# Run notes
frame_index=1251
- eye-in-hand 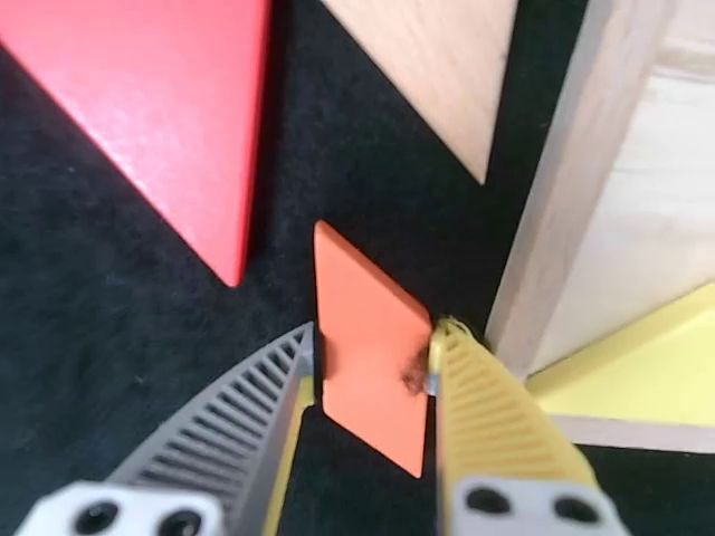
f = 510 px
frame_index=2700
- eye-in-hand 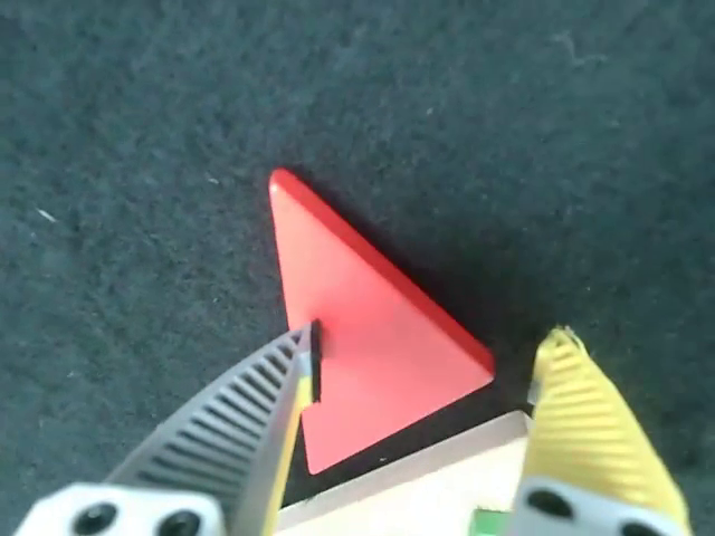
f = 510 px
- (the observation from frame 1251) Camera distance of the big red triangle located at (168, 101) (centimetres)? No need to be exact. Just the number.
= 9
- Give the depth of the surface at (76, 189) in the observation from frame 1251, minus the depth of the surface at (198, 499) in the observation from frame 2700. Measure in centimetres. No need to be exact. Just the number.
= 3
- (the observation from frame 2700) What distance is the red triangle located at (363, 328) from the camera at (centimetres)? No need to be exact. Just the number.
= 12
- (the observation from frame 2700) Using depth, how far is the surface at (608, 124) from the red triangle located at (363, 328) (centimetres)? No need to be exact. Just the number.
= 6
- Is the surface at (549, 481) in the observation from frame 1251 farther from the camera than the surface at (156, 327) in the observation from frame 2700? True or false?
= False
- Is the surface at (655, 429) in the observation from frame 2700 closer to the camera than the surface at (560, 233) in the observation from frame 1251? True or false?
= False
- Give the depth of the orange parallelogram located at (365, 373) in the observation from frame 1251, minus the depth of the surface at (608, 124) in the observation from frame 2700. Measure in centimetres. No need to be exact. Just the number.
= 3
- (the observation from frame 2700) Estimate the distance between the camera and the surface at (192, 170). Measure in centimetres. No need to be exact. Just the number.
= 11
